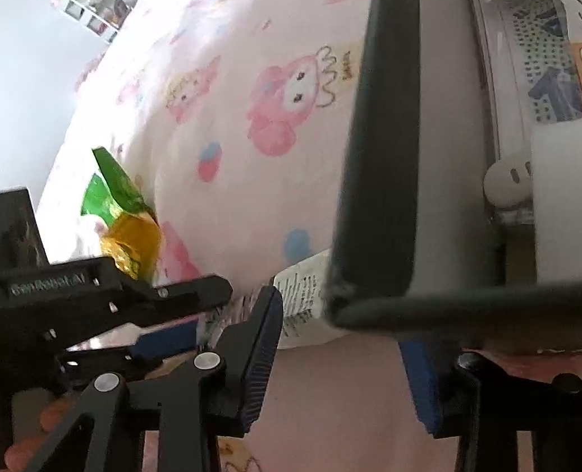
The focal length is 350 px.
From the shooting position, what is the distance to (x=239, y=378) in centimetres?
7.9

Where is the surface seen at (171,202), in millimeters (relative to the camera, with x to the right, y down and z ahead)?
(-92, -24, 256)

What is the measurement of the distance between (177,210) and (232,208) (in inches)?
2.48

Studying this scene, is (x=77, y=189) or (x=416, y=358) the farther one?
(x=77, y=189)

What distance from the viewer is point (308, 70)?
0.21 m

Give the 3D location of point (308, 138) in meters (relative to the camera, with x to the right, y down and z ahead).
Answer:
(0.009, -0.053, 0.185)

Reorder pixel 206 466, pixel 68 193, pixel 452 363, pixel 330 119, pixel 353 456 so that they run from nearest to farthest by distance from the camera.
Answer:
pixel 206 466
pixel 452 363
pixel 353 456
pixel 330 119
pixel 68 193

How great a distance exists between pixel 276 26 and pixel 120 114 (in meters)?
0.31

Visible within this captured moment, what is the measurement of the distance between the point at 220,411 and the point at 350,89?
16.7cm

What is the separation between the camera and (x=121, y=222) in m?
0.27

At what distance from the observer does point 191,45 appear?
37.4cm

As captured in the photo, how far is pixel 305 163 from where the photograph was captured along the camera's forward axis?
180 mm

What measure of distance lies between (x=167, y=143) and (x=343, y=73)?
0.599 ft

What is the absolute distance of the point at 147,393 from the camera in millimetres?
74

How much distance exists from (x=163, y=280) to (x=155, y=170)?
4.34 inches

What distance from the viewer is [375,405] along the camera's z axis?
0.402 ft

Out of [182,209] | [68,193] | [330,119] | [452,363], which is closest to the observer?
[452,363]

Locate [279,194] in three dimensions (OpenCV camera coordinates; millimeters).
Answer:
(-6, -22, 186)

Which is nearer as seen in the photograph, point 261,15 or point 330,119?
point 330,119

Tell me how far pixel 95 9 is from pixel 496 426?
8.720 feet

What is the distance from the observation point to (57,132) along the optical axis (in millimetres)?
1709

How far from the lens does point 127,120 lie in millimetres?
416
